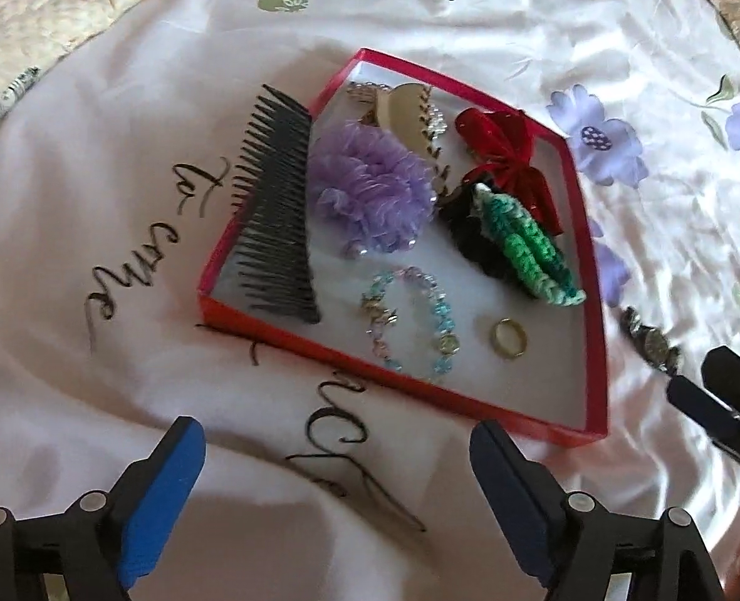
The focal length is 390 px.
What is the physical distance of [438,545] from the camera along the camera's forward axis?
0.461 ft

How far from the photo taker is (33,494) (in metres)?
0.104

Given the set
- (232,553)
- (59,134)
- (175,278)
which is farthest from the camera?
(59,134)

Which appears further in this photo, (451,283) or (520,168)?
(520,168)

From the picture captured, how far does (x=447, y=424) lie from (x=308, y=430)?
0.056 m

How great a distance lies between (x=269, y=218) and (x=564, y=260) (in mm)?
200

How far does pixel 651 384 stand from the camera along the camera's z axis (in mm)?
232

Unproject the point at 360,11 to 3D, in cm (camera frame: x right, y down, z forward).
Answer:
(-0.3, -32.5, 34.7)

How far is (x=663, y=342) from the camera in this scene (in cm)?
24.8

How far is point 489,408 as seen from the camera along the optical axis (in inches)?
6.20

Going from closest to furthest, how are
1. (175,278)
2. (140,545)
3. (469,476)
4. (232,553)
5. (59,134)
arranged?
(140,545)
(232,553)
(469,476)
(175,278)
(59,134)

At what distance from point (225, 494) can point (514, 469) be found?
0.103m

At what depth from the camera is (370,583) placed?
0.119 metres

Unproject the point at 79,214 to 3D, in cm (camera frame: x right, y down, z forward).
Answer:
(-16.4, -5.2, 17.2)

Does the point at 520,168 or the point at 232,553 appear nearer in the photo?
the point at 232,553

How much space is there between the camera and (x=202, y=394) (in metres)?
0.132

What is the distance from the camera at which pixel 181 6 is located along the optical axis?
294 millimetres

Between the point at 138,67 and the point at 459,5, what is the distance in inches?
14.76

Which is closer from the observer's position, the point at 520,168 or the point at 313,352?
the point at 313,352

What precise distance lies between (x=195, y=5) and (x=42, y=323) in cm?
38.0

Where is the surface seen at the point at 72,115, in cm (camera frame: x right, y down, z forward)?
(-22.0, -14.6, 20.5)

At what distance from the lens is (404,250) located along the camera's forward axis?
0.219 meters

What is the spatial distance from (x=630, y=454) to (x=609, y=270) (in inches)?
6.00
